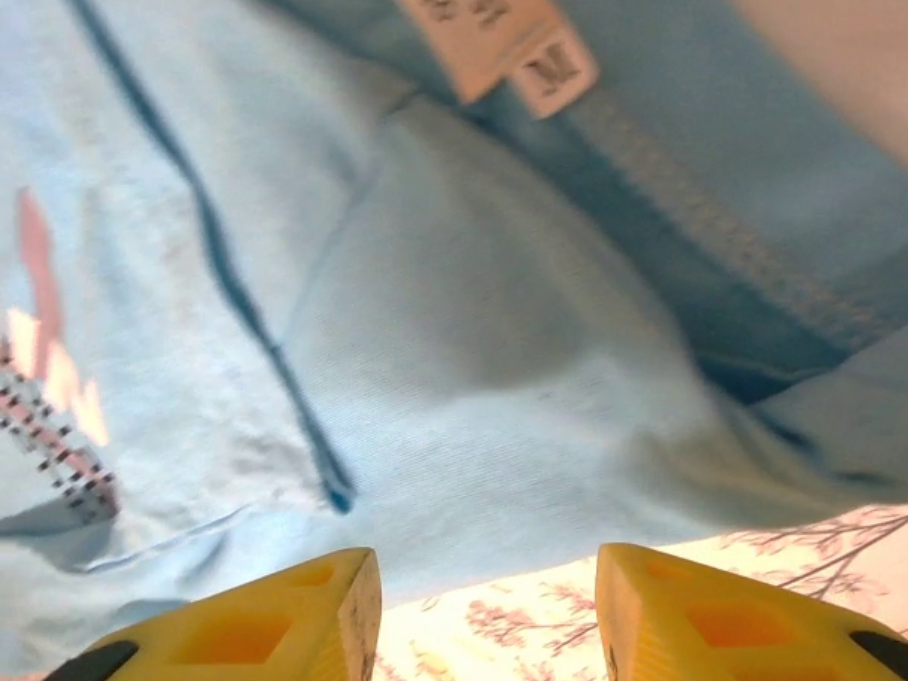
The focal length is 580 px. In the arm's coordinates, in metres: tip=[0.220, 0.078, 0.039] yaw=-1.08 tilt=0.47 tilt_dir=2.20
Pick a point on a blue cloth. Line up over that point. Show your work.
Blue cloth: pixel (482, 341)
Where the gripper would land: (552, 463)
Gap right in the image ≈ -0.015 m
Gap up in the image ≈ 0.024 m
Image right, in the arm's axes = (cos(yaw), sin(yaw)) = (cos(-1.08), sin(-1.08)) = (0.471, -0.882)
Image up, in the arm's axes = (-sin(yaw), cos(yaw)) = (0.882, 0.471)
Move = gap right * image right + gap up * image up = -0.015 * (0.471, -0.882) + 0.024 * (0.882, 0.471) = (0.014, 0.025) m
Target = tip + move = (0.220, 0.078) + (0.014, 0.025) = (0.234, 0.103) m
Distance to move = sqrt(0.014^2 + 0.025^2) = 0.029 m
Lined up before moving (within 0.02 m)? 0.029 >= 0.02, so no
